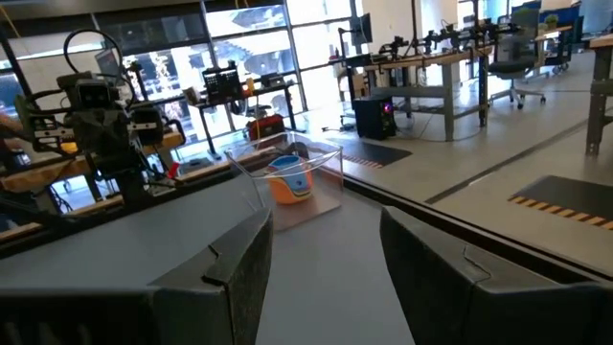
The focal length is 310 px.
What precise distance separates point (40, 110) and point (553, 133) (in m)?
3.768

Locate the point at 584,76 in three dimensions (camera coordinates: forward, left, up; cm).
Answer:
(467.1, -421.1, 147.6)

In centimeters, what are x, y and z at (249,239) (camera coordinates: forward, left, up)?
(8.0, 1.4, -1.7)

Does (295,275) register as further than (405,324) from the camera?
Yes

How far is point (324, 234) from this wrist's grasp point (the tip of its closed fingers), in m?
0.348

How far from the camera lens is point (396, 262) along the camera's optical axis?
0.093m

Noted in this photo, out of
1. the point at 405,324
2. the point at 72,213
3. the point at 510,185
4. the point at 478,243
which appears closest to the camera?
the point at 405,324

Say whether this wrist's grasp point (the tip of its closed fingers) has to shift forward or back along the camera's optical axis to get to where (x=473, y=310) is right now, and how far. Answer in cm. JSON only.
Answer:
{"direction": "back", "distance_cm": 5.1}

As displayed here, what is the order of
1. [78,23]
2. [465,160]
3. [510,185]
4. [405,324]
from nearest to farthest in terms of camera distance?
[405,324] < [510,185] < [465,160] < [78,23]

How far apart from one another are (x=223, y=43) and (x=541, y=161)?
4.175 metres

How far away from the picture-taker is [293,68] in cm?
504.3

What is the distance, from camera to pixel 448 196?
2.240 metres

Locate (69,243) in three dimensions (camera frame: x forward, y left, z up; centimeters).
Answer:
(62.3, 47.6, -14.1)

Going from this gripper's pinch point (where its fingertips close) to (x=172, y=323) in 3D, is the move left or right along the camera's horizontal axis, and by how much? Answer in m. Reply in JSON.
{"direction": "left", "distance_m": 0.028}

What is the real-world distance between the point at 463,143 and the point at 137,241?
3.254 metres

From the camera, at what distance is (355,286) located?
347 millimetres

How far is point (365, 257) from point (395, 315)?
9.7cm

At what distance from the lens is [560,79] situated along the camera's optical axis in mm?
4805

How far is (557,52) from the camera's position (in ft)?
13.342

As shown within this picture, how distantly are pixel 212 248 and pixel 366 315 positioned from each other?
27.4 centimetres

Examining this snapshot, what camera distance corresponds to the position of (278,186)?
1.791 ft

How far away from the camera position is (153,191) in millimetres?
761

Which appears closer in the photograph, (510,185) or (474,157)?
(510,185)

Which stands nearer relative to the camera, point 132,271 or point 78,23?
point 132,271

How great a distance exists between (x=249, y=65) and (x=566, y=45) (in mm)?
4321

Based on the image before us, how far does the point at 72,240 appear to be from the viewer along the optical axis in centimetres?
63.5

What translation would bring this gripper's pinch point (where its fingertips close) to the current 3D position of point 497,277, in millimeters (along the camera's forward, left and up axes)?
(-49, -27, -2)
